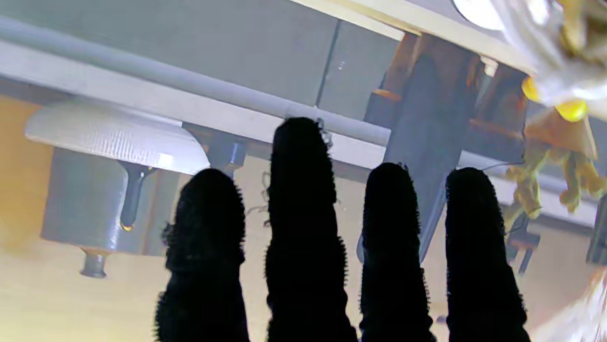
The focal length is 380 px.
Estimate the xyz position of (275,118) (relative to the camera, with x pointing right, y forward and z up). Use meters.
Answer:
(-0.023, 0.352, 0.047)

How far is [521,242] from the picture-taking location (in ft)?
1.358

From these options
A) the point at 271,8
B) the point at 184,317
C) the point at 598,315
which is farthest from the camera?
the point at 598,315

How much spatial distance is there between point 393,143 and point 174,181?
20.2 centimetres

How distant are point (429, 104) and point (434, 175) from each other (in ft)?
0.243

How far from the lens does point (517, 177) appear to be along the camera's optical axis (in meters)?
0.394

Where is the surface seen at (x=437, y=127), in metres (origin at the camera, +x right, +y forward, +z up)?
(0.135, 0.370, 0.043)

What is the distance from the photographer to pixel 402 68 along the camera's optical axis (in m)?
0.350

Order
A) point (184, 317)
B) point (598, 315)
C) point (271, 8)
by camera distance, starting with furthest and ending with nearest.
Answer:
point (598, 315) → point (271, 8) → point (184, 317)

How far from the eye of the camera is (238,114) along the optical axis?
0.347 metres

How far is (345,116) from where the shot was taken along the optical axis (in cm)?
35.9

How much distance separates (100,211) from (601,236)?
54.1 cm

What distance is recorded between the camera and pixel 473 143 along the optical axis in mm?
379

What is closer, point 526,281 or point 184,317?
point 184,317

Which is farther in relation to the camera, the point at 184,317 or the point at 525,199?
the point at 525,199

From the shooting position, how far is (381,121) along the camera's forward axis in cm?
36.3

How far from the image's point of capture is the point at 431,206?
390 mm

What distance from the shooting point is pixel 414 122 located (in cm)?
36.7

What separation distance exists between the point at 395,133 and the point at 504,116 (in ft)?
0.393

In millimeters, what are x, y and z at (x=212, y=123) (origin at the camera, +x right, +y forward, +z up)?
(-76, 344, 41)

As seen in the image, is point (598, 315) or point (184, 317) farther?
point (598, 315)

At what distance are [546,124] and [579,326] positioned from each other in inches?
10.98

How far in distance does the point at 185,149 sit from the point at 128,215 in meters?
0.071
